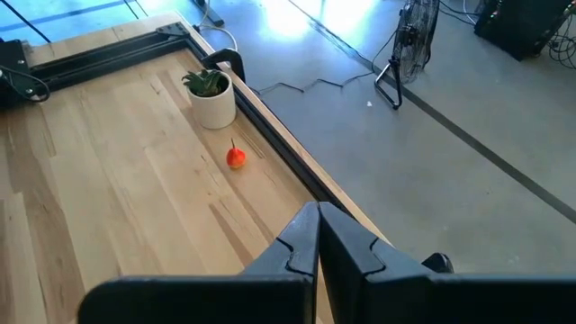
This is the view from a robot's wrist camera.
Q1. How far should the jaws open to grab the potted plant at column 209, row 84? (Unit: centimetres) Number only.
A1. 7.1

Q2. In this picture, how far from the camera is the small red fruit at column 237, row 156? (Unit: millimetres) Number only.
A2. 463

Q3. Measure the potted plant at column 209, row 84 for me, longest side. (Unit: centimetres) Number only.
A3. 10.0

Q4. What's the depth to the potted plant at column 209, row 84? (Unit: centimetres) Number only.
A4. 48.3

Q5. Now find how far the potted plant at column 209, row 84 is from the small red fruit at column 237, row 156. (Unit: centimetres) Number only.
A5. 13.2

